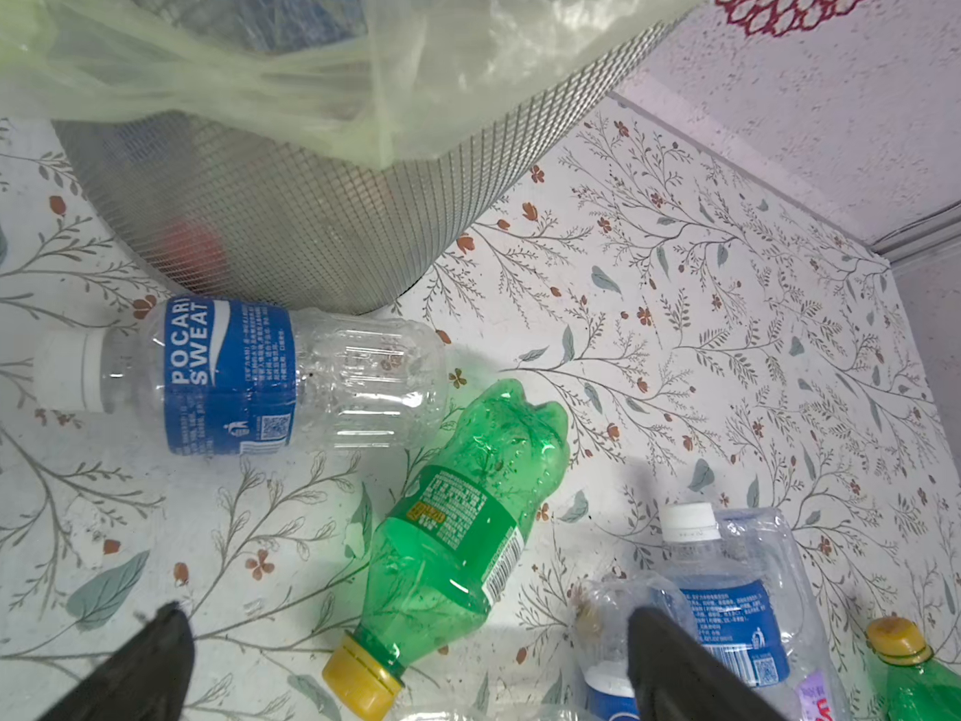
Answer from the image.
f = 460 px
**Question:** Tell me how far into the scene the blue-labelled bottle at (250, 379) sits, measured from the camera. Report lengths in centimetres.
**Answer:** 17.4 centimetres.

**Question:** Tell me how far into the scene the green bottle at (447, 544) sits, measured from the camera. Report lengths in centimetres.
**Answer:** 19.1 centimetres.

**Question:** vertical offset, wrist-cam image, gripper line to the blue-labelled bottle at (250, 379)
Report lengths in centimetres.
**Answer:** Up by 0.7 centimetres.

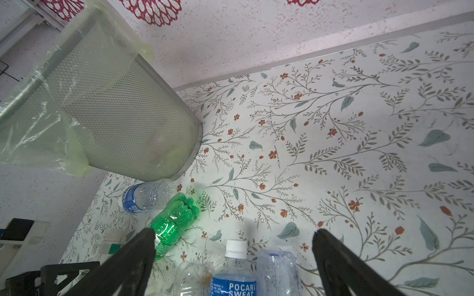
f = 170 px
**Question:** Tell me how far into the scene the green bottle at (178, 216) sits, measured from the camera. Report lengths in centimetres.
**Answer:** 31.0 centimetres.

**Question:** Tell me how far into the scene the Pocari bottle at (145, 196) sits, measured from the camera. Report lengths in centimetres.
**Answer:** 35.9 centimetres.

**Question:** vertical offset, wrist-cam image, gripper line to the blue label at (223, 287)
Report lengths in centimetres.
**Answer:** Down by 15.1 centimetres.

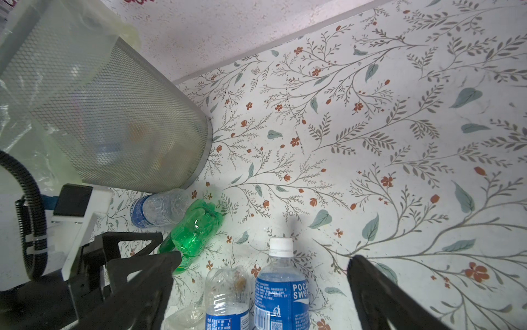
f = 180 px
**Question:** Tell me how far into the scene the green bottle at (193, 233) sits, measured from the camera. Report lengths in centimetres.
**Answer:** 31.1 centimetres.

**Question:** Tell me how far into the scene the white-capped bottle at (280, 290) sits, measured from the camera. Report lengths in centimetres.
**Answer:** 20.2 centimetres.

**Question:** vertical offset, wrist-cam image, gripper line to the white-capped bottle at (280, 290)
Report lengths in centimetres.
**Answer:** Down by 12.0 centimetres.

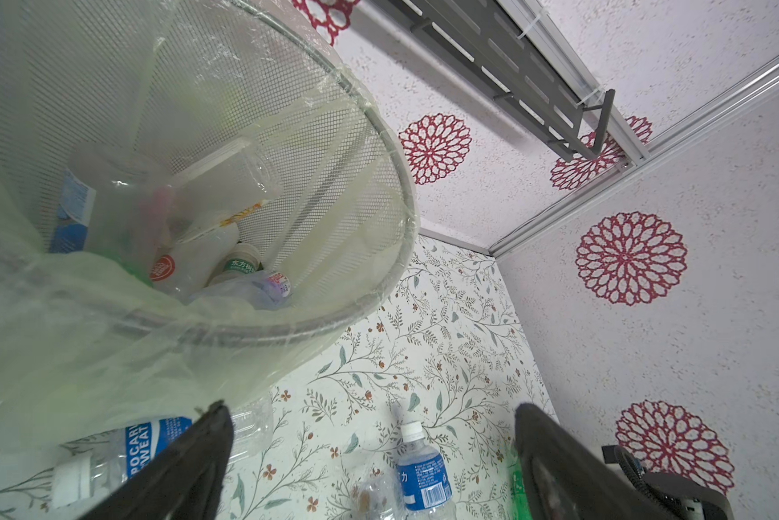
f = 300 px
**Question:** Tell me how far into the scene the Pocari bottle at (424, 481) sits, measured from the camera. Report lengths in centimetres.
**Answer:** 36.9 centimetres.

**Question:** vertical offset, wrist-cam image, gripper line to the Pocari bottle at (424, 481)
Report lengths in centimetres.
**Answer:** Down by 31.8 centimetres.

